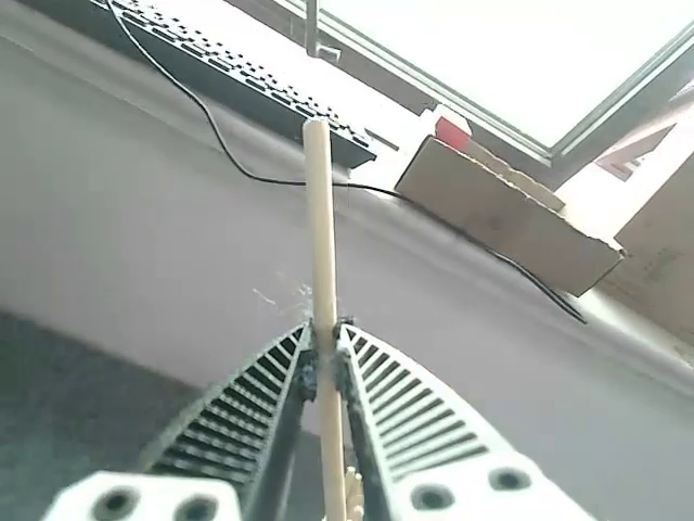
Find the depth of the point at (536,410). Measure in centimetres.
Maybe 50.8 centimetres.
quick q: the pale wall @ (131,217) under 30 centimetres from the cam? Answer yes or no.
no
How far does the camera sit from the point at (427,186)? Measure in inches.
Close to 14.7 inches.
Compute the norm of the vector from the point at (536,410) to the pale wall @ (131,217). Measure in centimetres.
Roughly 43.3 centimetres.
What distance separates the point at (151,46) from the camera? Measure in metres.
Depth: 0.329 metres.
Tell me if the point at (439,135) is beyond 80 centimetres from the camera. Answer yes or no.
no
